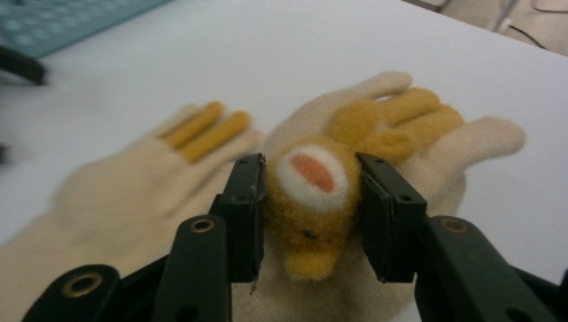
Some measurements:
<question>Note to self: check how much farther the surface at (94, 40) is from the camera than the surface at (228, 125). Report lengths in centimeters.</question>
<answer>9.2 cm</answer>
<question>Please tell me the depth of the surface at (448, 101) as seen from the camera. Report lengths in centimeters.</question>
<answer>27.0 cm</answer>
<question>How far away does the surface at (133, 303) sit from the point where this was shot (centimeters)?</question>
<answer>6.0 cm</answer>
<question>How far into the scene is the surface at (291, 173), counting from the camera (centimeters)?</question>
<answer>9.3 cm</answer>
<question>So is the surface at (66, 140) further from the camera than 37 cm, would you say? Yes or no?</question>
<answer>No</answer>
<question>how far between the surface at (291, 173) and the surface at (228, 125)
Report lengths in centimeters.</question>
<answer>15.0 cm</answer>
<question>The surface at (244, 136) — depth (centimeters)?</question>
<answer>23.1 cm</answer>
